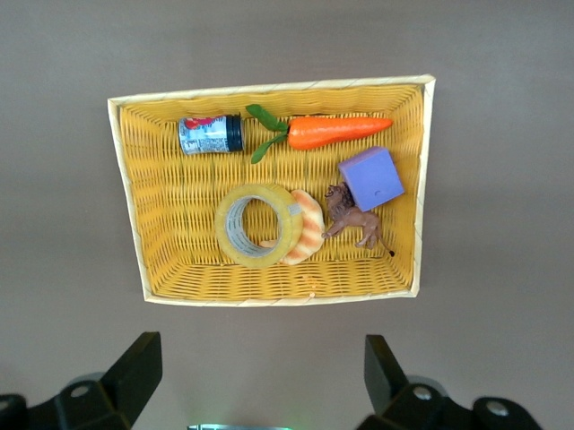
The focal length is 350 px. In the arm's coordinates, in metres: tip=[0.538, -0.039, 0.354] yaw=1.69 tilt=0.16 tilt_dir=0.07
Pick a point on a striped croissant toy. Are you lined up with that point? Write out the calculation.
Striped croissant toy: pixel (308, 228)
Going straight down, the gripper lands at: (279, 203)
Gap right in the picture ≈ 0.037 m
Gap up in the picture ≈ -0.045 m
Picture right, in the arm's axes = (cos(yaw), sin(yaw)) = (cos(1.69), sin(1.69)) = (-0.119, 0.993)
Picture up, in the arm's axes = (-sin(yaw), cos(yaw)) = (-0.993, -0.119)
Move = gap right · picture right + gap up · picture up = 0.037 · (-0.119, 0.993) + (-0.045) · (-0.993, -0.119) = (0.040, 0.042) m
New position = tip + move = (0.538, -0.039) + (0.040, 0.042) = (0.578, 0.003) m
Length of the move = √(0.040² + 0.042²) = 0.058 m
Lined up (within 0.02 m)? 0.058 ≥ 0.02, so no
